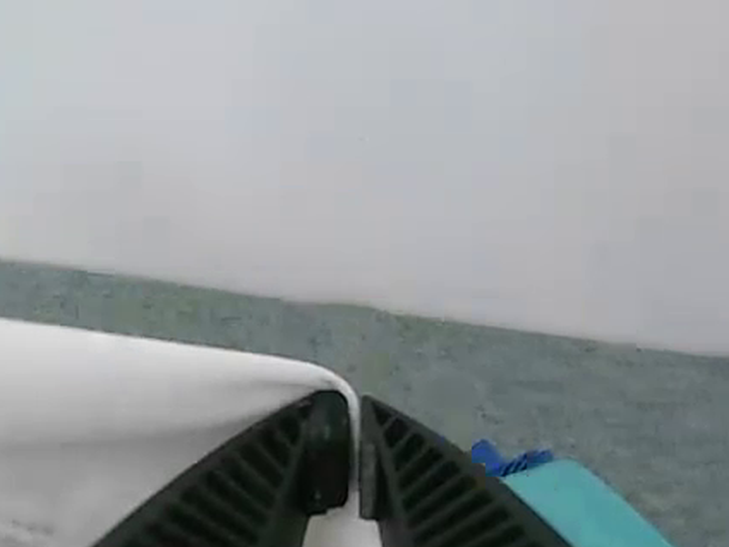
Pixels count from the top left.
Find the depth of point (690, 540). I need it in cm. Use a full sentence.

In this image, the depth of point (690, 540) is roughly 51.0 centimetres.

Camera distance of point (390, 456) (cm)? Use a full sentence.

From where the picture was taken, point (390, 456) is about 11.2 centimetres away.

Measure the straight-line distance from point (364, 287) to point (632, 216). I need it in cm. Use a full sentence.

Point (364, 287) and point (632, 216) are 22.9 centimetres apart.

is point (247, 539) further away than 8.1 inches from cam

no

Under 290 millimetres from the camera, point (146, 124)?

no

